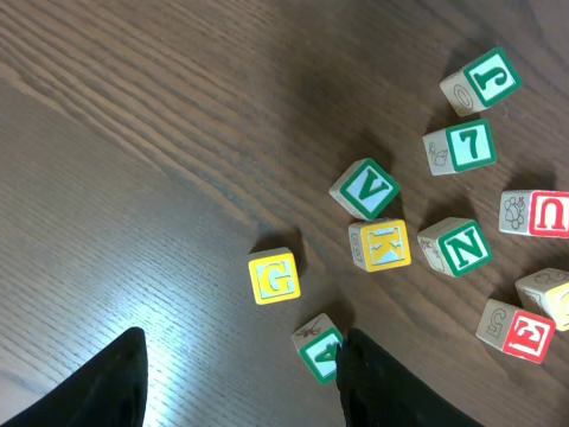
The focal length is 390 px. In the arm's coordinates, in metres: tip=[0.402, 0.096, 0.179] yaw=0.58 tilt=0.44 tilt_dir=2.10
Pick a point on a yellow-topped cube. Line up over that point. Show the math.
Yellow-topped cube: at (273, 267)
Where the gripper would land: (231, 256)
Offset right in the picture ≈ 0.027 m
Offset up in the picture ≈ -0.003 m
Picture right, in the arm's axes = (cos(yaw), sin(yaw)) = (cos(0.58), sin(0.58)) = (0.836, 0.548)
Picture up, in the arm's axes = (-sin(yaw), cos(yaw)) = (-0.548, 0.836)
Move = offset right × picture right + offset up × picture up = 0.027 × (0.836, 0.548) + (-0.003) × (-0.548, 0.836) = (0.024, 0.012) m
Goal = tip + move = (0.402, 0.096) + (0.024, 0.012) = (0.426, 0.108) m
Length of the move = √(0.024² + 0.012²) = 0.027 m
Lined up before the move (within 0.02 m)? 0.027 ≥ 0.02, so no
